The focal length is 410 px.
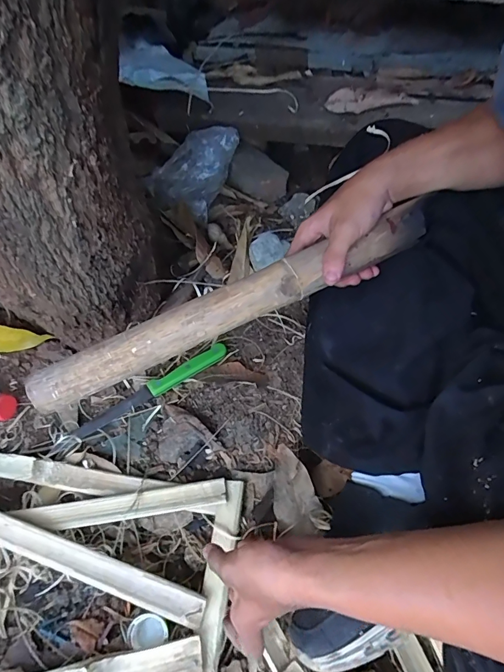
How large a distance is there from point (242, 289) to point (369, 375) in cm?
15.9

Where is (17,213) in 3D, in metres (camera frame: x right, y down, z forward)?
(-0.210, -0.110, 0.366)

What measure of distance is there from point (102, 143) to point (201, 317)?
0.179m

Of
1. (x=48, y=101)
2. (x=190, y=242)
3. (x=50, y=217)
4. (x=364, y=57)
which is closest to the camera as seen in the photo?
(x=48, y=101)

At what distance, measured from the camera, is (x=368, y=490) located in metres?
0.396

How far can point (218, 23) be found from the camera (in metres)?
0.929

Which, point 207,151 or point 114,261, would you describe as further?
point 207,151

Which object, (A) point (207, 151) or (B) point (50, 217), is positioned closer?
(B) point (50, 217)

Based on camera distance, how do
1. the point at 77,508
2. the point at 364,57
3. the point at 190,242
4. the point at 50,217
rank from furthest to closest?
1. the point at 364,57
2. the point at 190,242
3. the point at 77,508
4. the point at 50,217

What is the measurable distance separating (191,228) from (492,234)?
1.456ft

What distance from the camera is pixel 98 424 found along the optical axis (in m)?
0.515

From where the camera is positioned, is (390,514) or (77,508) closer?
(390,514)

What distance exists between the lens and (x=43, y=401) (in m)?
0.393

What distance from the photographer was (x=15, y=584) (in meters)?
0.438

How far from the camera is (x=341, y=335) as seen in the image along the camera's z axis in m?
0.453

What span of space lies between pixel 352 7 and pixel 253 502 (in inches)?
35.64

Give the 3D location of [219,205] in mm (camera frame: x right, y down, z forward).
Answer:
(-59, -235, 737)

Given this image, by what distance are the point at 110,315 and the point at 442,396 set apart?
38.6cm

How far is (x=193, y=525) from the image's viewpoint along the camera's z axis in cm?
47.2

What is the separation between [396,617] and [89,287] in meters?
0.416

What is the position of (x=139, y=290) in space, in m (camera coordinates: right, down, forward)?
(-0.148, -0.060, 0.535)

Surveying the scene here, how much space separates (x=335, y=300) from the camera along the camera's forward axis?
472mm

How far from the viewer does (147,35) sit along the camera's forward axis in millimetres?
837
